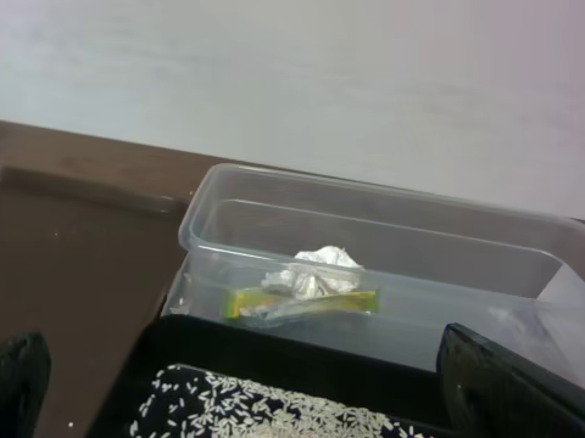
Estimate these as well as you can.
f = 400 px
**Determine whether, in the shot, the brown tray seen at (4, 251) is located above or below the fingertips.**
Above

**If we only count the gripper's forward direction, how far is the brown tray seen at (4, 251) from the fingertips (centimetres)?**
Approximately 24.9 centimeters

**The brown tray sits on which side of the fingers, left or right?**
Left

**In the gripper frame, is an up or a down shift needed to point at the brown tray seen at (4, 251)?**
Down

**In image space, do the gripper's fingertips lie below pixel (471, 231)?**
Yes

